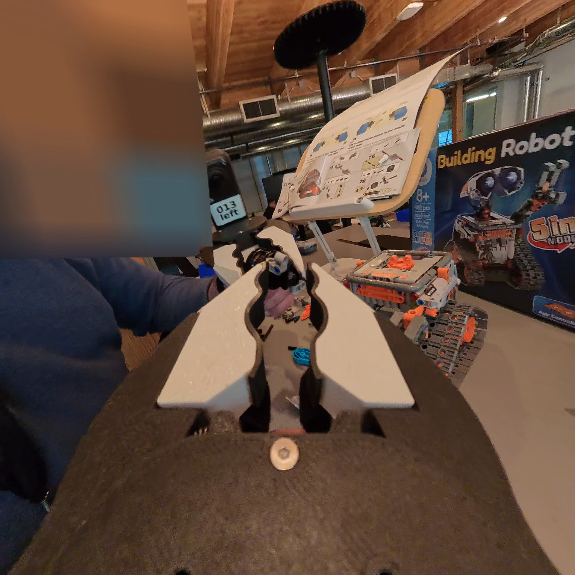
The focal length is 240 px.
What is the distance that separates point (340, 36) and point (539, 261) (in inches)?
51.81

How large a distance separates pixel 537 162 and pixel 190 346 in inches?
15.12

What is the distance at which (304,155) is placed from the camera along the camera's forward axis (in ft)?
2.099

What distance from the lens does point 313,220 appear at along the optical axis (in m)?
0.578

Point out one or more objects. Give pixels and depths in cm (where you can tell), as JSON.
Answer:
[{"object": "printed box", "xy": [513, 211], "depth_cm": 29.4}, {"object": "blue pin", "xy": [277, 271], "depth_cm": 16.9}, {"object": "wheel", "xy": [258, 256]}, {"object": "wooden stand", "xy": [426, 143], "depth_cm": 38.6}]

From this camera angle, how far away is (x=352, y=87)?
473.9 cm

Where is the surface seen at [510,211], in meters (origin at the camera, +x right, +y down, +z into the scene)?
(0.275, -0.094, 0.298)

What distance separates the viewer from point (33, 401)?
0.210 meters

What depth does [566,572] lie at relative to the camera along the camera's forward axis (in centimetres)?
13.3

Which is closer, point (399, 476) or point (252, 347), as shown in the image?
point (399, 476)

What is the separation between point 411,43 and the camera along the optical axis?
4.377 meters

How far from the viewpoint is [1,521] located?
16.8 centimetres

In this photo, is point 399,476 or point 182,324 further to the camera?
point 182,324

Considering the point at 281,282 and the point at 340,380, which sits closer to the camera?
the point at 340,380

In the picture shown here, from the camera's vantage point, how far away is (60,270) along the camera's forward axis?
0.278 meters

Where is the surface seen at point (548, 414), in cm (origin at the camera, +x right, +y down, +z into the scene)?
(22.1, 10.8, 20.5)

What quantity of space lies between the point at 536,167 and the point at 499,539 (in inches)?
14.45

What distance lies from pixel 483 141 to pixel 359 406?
0.399 meters
